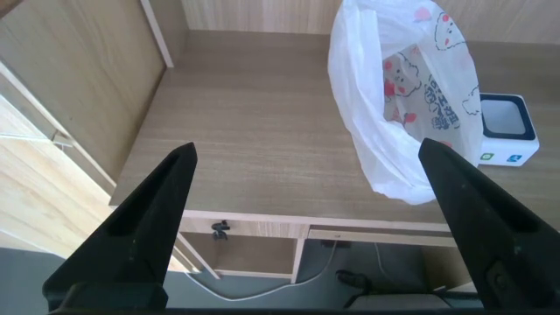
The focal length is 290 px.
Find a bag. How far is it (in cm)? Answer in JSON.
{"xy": [402, 97], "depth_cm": 53.2}
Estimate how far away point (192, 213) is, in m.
0.42
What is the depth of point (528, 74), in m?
0.59
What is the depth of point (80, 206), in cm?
53.4
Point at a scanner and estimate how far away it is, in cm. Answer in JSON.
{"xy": [506, 127], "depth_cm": 44.0}
